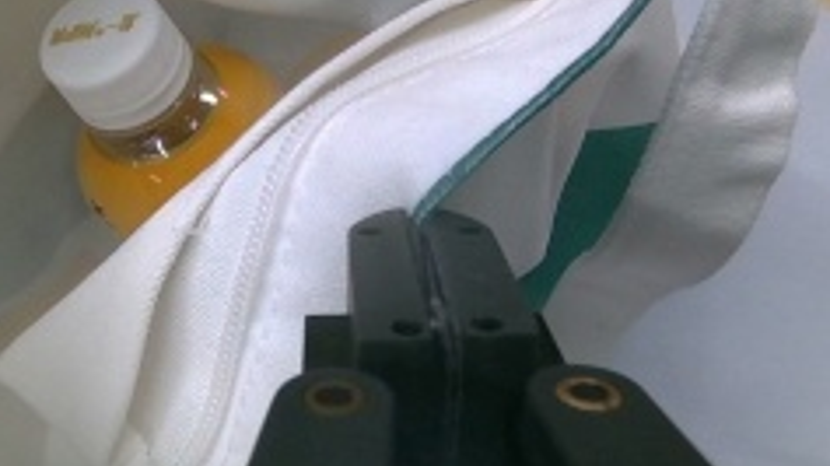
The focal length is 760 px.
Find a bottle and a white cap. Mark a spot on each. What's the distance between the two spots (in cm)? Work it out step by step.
Bottle: at (162, 96), depth ≈ 17.1 cm
White cap: at (117, 54), depth ≈ 16.2 cm
Difference in the image plane ≈ 1.0 cm
Depth difference = 17.1 - 16.2 = 0.9 cm
Distance = √(difference in the image plane² + depth difference²) = √(1.0² + 0.9²) = 1.3 cm
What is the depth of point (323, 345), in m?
0.09
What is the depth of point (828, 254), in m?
0.27
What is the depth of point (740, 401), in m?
0.26
